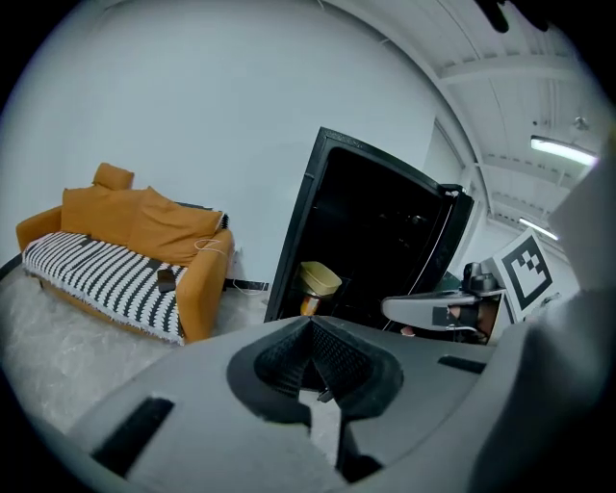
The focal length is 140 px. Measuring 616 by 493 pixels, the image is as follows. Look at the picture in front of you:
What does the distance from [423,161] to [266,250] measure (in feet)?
5.711

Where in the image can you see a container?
(320, 280)

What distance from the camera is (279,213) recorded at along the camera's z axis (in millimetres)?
968

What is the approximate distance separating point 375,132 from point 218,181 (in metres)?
1.159

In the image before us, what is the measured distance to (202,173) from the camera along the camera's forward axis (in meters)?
0.733

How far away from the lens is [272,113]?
67.9 centimetres

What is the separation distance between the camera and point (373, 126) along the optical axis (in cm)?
84.1

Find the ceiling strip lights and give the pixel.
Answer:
[564, 149]

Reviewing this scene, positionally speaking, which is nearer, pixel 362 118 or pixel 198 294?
pixel 198 294

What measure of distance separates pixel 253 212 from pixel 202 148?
524mm

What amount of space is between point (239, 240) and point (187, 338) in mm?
694

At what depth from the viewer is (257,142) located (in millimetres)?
740

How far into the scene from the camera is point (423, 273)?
1.024 feet

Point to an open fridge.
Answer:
(386,231)

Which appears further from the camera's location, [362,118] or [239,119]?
[362,118]

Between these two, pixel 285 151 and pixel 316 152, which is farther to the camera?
pixel 285 151

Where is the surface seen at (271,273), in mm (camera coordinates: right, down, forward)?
(-298, 236, 1172)

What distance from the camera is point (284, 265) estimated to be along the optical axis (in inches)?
13.49

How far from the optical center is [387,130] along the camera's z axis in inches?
34.63

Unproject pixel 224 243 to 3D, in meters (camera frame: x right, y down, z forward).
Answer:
(-0.483, -0.014, 0.778)
